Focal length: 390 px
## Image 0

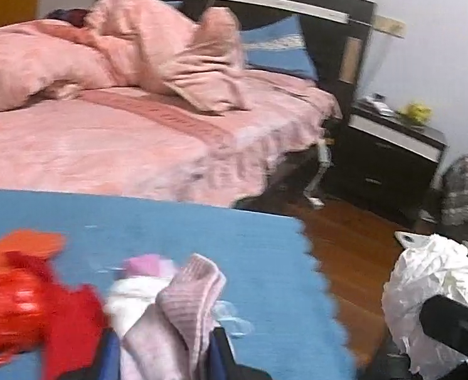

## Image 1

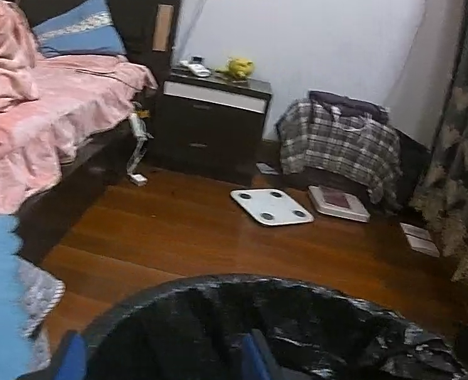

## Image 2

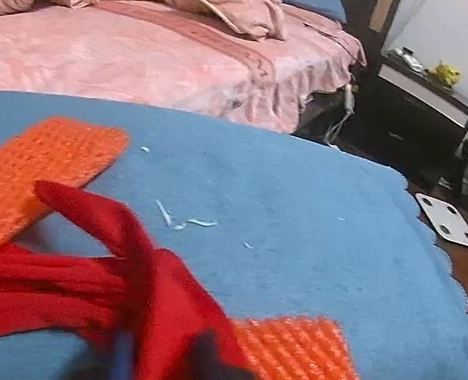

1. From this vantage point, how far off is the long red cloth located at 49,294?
around 130 mm
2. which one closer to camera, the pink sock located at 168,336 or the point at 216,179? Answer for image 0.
the pink sock located at 168,336
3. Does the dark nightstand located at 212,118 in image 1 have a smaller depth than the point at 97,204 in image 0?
nope
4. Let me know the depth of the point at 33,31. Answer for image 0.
around 1175 mm
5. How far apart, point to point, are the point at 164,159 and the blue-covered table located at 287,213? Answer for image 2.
around 89 mm
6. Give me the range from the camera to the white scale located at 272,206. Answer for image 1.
around 1707 mm
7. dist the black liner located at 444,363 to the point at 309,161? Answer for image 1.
around 1649 mm
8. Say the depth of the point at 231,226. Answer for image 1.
around 1515 mm
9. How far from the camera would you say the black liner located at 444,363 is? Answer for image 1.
around 285 mm
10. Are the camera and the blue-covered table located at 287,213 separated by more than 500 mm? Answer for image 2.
nope
